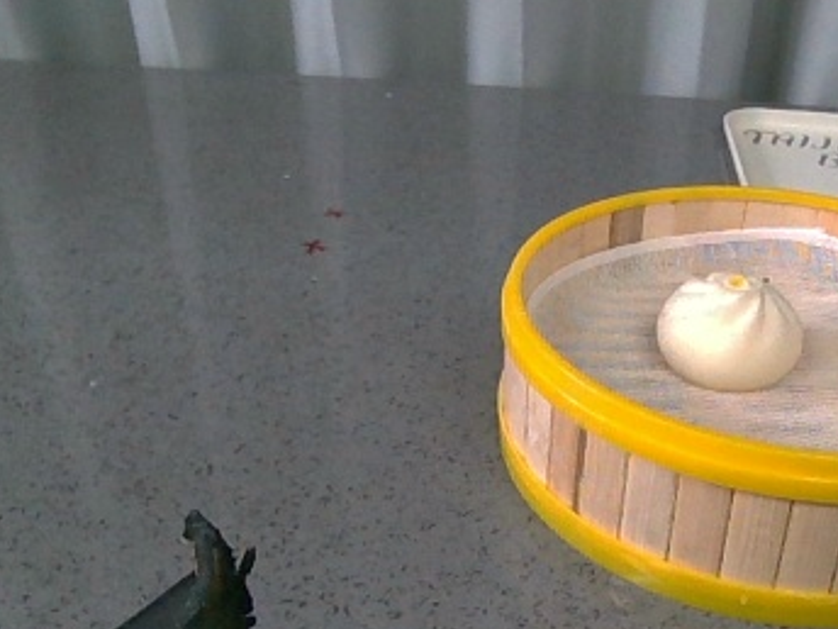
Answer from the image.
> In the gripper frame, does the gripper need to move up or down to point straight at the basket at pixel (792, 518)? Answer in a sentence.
In the gripper frame, pointing straight at the basket at pixel (792, 518) requires the gripper to move down.
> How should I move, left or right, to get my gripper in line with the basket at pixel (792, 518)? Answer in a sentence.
To bring the tool in line with the basket at pixel (792, 518), nudge it right.
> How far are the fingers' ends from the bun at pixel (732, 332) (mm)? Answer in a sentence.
Measured from the fingertips, the bun at pixel (732, 332) is 276 mm away.
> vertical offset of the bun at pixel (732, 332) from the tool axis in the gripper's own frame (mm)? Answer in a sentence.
For the arm to point straight at the bun at pixel (732, 332), its up/down shift in the tool frame is 96 mm down.
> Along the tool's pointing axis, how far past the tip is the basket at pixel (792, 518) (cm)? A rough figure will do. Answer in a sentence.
Along the gripper's pointing direction, the basket at pixel (792, 518) lies ahead of the fingertips by 16 cm.
